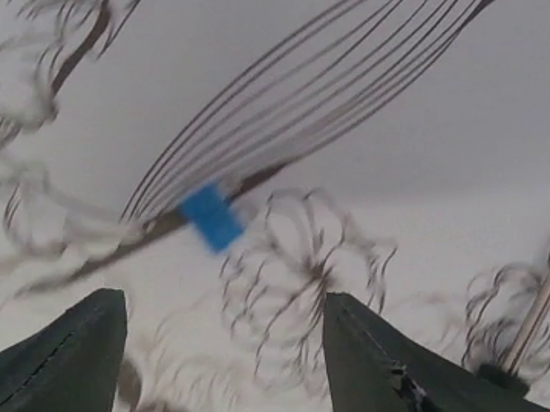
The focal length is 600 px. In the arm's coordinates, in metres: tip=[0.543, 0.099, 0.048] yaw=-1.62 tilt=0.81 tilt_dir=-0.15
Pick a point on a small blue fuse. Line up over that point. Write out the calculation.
Small blue fuse: pixel (206, 207)
Spot straight below the gripper: (202, 283)
Gap right in the image ≈ 0.002 m
Gap up in the image ≈ 0.023 m
Image right, in the arm's axes = (cos(yaw), sin(yaw)) = (cos(-1.62), sin(-1.62)) = (-0.049, -0.999)
Image up, in the arm's axes = (-sin(yaw), cos(yaw)) = (0.999, -0.049)
Move = gap right × image right + gap up × image up = 0.002 × (-0.049, -0.999) + 0.023 × (0.999, -0.049) = (0.023, -0.003) m
Target = tip + move = (0.543, 0.099) + (0.023, -0.003) = (0.566, 0.096) m
Distance to move = √(0.023² + (-0.003)²) = 0.023 m
Lined up before moving (within 0.02 m)? 0.023 ≥ 0.02, so no
